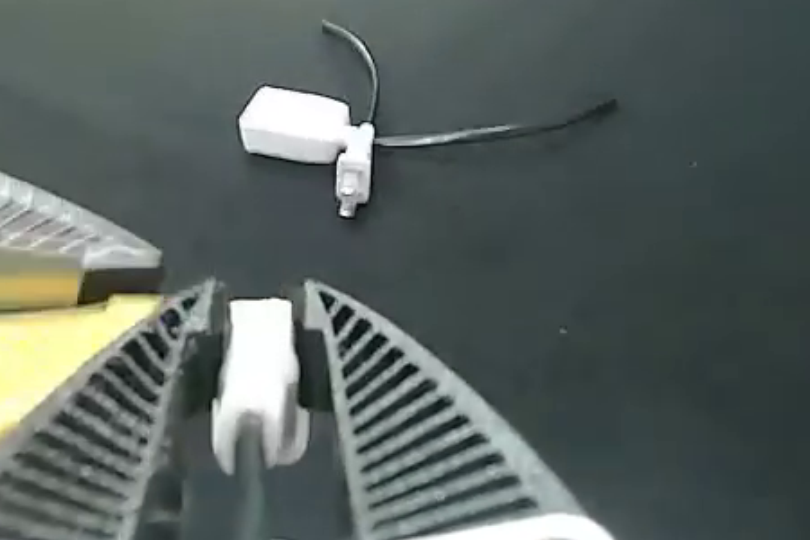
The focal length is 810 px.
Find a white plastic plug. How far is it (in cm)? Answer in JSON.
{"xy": [261, 366], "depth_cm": 11.6}
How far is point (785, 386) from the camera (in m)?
0.251
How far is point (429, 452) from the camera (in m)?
0.091
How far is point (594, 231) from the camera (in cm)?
31.1
